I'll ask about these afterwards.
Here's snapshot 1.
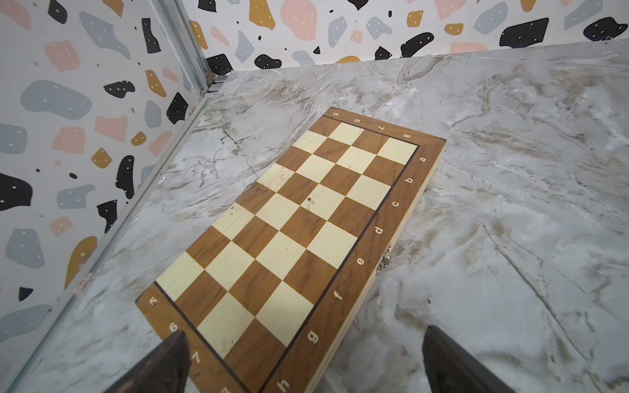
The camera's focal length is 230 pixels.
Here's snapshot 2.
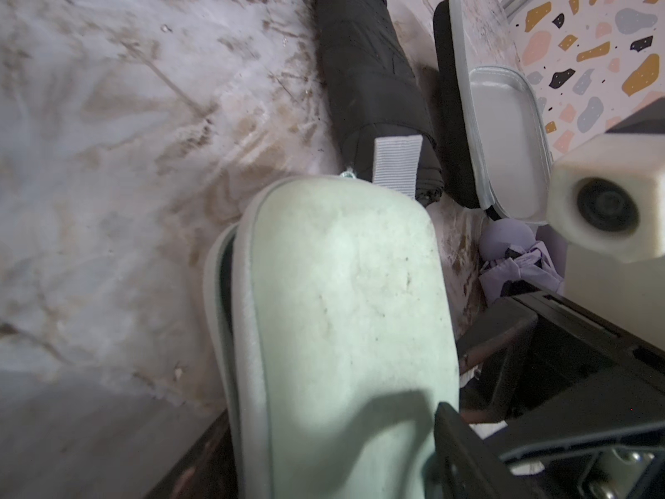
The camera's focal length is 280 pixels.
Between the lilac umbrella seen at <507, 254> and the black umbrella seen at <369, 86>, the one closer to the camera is the black umbrella.
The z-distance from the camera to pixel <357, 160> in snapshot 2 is 0.145 m.
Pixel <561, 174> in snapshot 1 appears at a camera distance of 0.209 m.
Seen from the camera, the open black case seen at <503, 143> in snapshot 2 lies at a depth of 0.308 m.
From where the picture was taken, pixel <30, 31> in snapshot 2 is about 0.089 m away.
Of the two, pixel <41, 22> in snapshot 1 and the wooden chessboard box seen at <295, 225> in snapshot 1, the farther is pixel <41, 22> in snapshot 1.
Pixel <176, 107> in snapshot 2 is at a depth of 0.110 m.
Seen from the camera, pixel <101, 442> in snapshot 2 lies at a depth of 0.075 m.
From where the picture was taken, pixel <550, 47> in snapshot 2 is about 0.608 m away.
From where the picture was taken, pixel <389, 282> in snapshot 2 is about 0.094 m away.
